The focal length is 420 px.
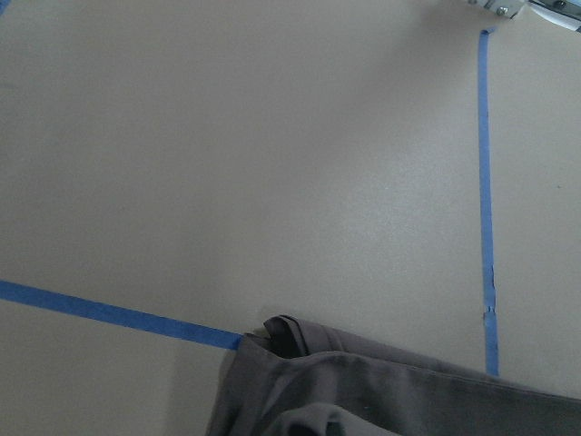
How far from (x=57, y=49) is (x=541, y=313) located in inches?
16.02

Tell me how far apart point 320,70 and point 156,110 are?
0.458ft

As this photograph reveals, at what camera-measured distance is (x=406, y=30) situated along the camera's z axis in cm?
39.8

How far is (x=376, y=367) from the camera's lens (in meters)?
0.267

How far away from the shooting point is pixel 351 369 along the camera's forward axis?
0.264m

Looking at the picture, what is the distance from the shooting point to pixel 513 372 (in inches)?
11.42

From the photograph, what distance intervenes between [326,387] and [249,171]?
154 millimetres

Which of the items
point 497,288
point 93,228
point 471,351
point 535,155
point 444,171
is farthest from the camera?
point 535,155

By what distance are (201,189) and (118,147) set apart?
64mm

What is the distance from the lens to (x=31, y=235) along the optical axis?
256 millimetres

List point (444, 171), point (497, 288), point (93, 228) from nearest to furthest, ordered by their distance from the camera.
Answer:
point (93, 228)
point (497, 288)
point (444, 171)

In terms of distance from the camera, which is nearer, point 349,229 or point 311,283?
point 311,283

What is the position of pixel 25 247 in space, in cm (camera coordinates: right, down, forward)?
(-15.9, 1.6, 25.2)

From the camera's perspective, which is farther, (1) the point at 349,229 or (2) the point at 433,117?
(2) the point at 433,117

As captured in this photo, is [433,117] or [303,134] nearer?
[303,134]

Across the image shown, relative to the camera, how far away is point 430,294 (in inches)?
11.76

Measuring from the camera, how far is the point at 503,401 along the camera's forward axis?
27.8 cm

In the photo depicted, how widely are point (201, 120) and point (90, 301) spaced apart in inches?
5.77

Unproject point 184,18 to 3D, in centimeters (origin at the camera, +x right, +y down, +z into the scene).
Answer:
(-8.7, -16.5, 34.5)

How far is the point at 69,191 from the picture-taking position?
0.890 feet

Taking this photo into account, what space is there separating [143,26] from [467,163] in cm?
28.5

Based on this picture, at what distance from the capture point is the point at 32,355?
23.2cm

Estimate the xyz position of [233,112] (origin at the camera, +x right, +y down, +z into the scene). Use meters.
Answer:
(-0.043, -0.082, 0.321)
